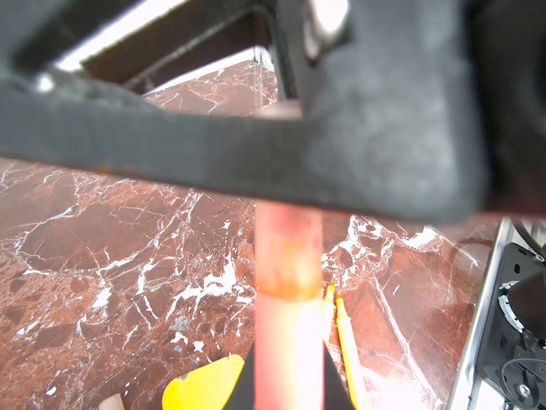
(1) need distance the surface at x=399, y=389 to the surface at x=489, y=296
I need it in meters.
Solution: 0.174
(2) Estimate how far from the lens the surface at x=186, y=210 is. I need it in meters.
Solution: 0.355
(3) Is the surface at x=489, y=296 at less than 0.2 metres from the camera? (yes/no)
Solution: No
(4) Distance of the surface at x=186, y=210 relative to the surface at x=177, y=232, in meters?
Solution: 0.037
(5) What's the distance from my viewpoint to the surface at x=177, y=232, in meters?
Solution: 0.331
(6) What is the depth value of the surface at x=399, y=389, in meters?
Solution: 0.223
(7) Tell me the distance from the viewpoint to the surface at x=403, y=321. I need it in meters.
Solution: 0.261
